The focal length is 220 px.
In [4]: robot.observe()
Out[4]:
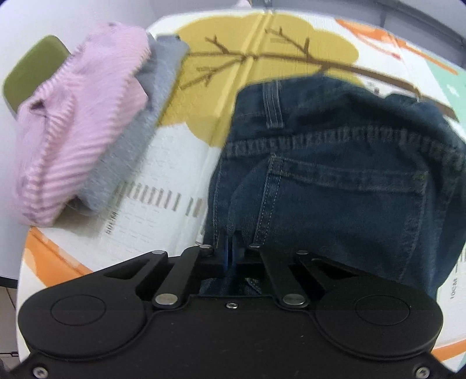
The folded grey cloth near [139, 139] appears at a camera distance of 8.3 inches.
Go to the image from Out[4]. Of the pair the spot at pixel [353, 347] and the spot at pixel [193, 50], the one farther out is the spot at pixel [193, 50].
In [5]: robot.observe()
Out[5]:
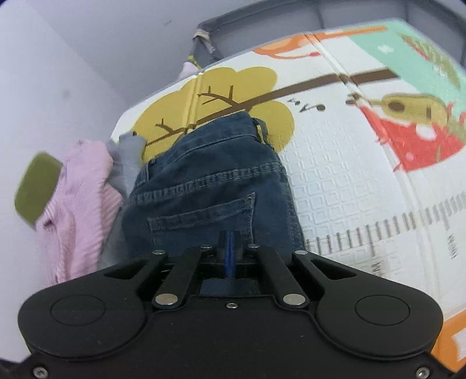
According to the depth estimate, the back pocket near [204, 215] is 8.1 inches from the camera.
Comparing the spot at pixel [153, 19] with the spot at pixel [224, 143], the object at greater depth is the spot at pixel [153, 19].
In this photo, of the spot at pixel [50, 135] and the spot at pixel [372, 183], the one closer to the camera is the spot at pixel [372, 183].
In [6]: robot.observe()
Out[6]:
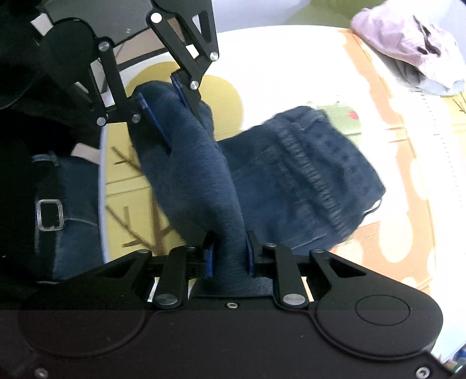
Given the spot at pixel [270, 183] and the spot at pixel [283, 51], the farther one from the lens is the spot at pixel [283, 51].
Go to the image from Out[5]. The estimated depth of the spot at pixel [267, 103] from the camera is 11.6 inches.
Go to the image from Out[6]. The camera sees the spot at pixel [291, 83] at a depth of 13.8 inches.
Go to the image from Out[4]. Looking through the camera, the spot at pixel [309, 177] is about 5.6 inches away.
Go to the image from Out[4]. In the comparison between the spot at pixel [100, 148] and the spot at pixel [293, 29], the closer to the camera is the spot at pixel [100, 148].
